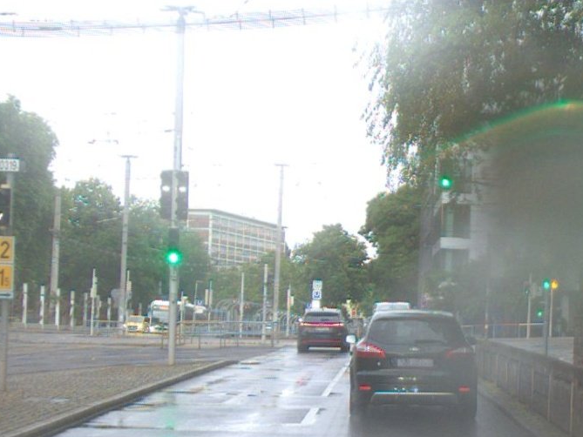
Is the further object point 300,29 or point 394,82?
point 394,82

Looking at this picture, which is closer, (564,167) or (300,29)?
(300,29)

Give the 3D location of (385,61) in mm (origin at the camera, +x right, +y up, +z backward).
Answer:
(2383, 3760, -35558)

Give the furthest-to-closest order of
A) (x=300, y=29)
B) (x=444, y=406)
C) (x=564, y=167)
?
(x=564, y=167), (x=300, y=29), (x=444, y=406)

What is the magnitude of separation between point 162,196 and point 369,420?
1539 cm

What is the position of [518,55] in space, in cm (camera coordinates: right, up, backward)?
(490, 335, -3024)

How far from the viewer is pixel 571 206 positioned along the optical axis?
103 feet

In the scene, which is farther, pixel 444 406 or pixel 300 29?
pixel 300 29

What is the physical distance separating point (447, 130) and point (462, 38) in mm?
2409

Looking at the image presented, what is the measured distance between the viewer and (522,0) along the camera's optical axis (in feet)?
87.7

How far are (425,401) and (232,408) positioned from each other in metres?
4.63

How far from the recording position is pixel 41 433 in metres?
16.3

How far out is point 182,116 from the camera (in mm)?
50514

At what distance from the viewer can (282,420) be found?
63.6ft

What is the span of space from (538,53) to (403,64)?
3282 mm

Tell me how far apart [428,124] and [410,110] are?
0.56m

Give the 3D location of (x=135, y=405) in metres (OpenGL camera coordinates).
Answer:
(-2.42, -2.78, -22.19)

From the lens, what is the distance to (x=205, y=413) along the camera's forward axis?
20.6m

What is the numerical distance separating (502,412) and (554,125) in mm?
9694

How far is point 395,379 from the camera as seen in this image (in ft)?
61.1

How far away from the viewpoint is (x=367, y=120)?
32.1 meters

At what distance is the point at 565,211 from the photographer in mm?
31176

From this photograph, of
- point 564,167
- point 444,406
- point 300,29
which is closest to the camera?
point 444,406
